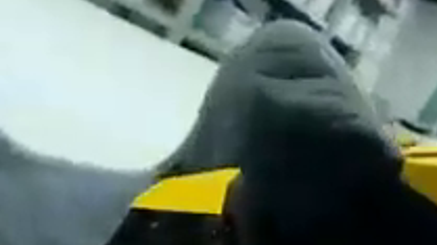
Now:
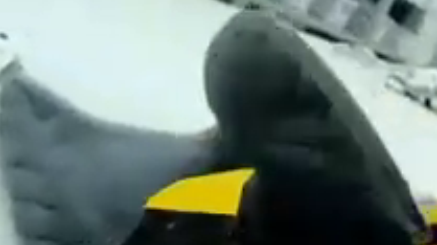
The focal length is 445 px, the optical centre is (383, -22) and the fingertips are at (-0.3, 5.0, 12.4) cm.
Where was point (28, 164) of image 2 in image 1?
out of view
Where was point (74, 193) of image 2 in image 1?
[7, 220]
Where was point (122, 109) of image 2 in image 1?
[56, 142]
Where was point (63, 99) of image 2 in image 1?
out of view
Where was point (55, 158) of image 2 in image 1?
out of view
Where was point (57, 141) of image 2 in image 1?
out of view
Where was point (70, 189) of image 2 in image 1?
[3, 216]
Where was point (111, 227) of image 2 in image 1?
out of view
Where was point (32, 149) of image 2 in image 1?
out of view
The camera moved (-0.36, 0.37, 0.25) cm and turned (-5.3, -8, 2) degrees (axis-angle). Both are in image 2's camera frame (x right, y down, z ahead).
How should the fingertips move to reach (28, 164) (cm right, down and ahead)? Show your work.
Same point in image 1: out of view, so can't triangulate
Depth ≈ 14.0 cm
Right of the camera ≈ -16.2 cm
Down from the camera ≈ 8.5 cm
Offset = (right, down, depth) − fingertips = (-16.2, 8.5, 14.0) − (-0.3, 5.0, 12.4) = (-15.9, 3.5, 1.6) cm
Would the fingertips close on that exact spot? no
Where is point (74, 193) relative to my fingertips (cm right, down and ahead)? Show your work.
Same point in image 1: (7, 220)
Lens distortion: too large to triangulate
Depth ≈ 14.7 cm
Right of the camera ≈ -14.0 cm
Down from the camera ≈ 9.7 cm
Offset = (right, down, depth) − fingertips = (-14.0, 9.7, 14.7) − (-0.3, 5.0, 12.4) = (-13.7, 4.7, 2.3) cm
Would the fingertips close on that exact spot? no
